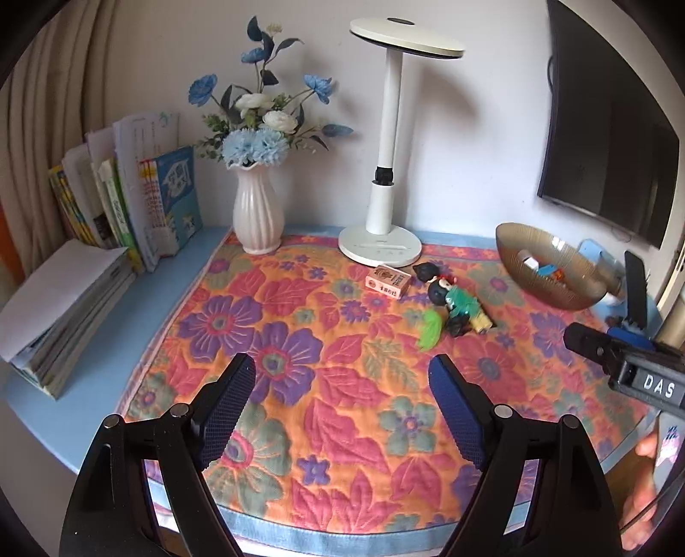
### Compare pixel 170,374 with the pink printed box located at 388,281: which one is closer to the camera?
Pixel 170,374.

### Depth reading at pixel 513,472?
4.3 centimetres.

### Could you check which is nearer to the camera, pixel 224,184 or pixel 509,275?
Pixel 509,275.

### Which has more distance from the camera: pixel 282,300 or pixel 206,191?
Pixel 206,191.

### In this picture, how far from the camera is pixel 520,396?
22.9 centimetres.

